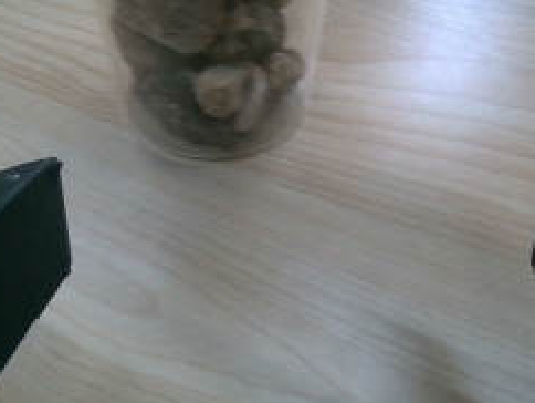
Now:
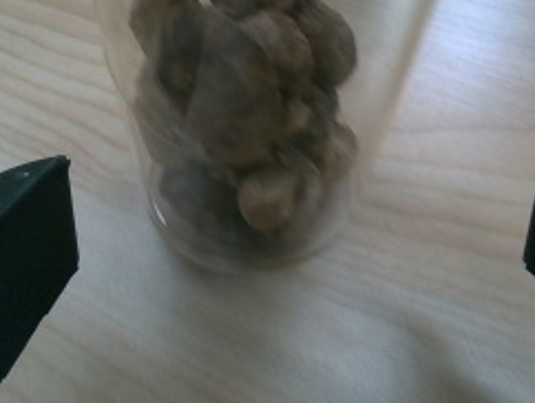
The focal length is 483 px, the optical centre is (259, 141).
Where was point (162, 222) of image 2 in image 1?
[137, 129]
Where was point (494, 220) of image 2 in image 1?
[422, 126]
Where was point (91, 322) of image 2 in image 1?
[76, 200]
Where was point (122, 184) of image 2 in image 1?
[104, 102]
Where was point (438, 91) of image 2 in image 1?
[384, 34]
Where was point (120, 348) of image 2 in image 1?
[100, 218]
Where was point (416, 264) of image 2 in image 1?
[352, 158]
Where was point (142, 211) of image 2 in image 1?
[121, 121]
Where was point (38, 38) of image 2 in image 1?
out of view
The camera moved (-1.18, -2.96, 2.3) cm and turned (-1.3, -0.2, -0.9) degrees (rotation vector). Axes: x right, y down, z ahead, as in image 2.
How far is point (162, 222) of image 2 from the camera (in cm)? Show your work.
Match in image 1: (137, 129)
Lens distortion: small
With the camera's turn undone = (137, 129) rotated by (1.3, 0.2, 0.9) degrees = (139, 116)
Disparity in y = 116 - 222 = -106 px
Pixels from centre = 116 - 141 = -25 px
Depth = (focal length * move down - pixels from centre * move ahead) / disparity = (483 * (-2.96) - (-25) * 2.3) / (-106) = (-1429.68 - (-57.5)) / (-106) = -1372.18 / (-106) = 12.9 cm
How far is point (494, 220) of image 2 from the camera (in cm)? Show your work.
Match in image 1: (422, 126)
Lens distortion: small
With the camera's turn undone = (422, 126) rotated by (1.3, 0.2, 0.9) degrees = (424, 118)
Disparity in y = 118 - 220 = -102 px
Pixels from centre = 118 - 141 = -23 px
Depth = (focal length * move down - pixels from centre * move ahead) / disparity = (483 * (-2.96) - (-23) * 2.3) / (-102) = (-1429.68 - (-52.9)) / (-102) = -1376.78 / (-102) = 13.5 cm
